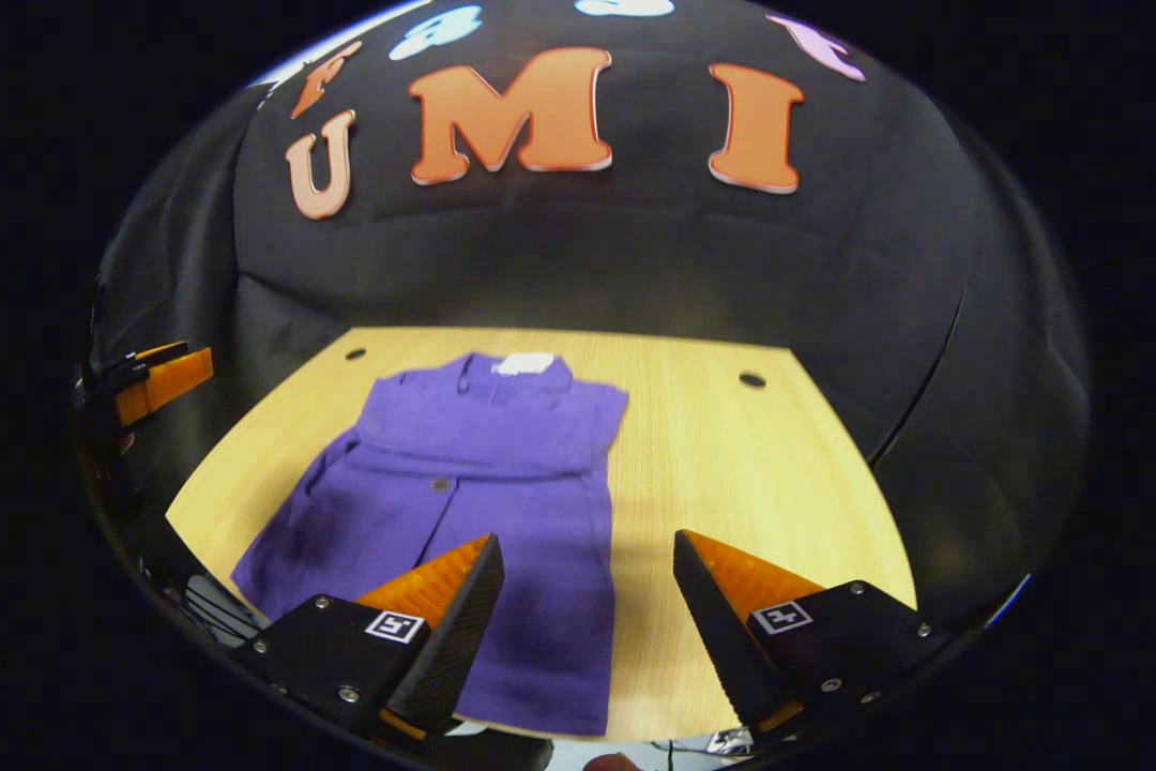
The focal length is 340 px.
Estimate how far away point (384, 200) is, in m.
0.505
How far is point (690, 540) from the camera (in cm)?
13.1
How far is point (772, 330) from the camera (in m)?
0.635
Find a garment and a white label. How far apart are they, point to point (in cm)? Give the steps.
Garment: pixel (467, 458), depth: about 38.4 cm
White label: pixel (523, 362), depth: about 62.4 cm
Offset across the image: about 15.6 cm
Depth offset = 62.4 - 38.4 = 24.0 cm
Distance = sqrt(offset across the image^2 + depth offset^2) = sqrt(15.6^2 + 24.0^2) = 28.6 cm
